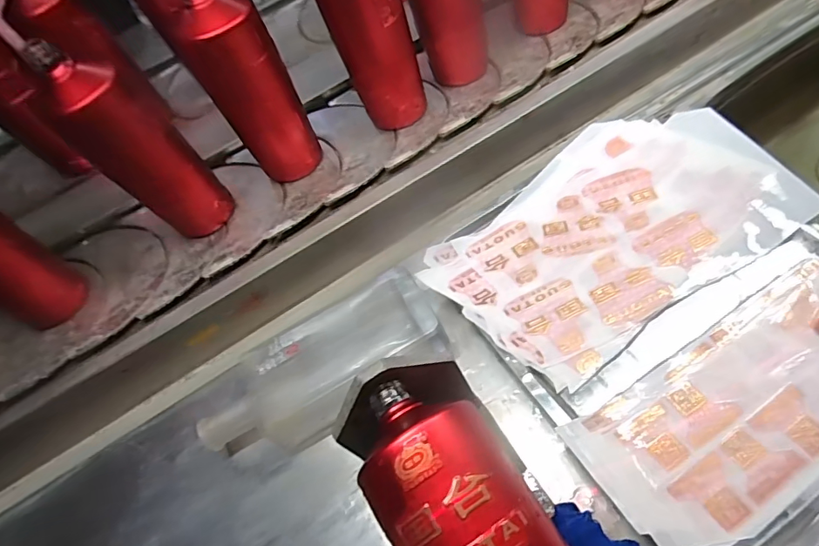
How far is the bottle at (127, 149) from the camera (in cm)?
51.3
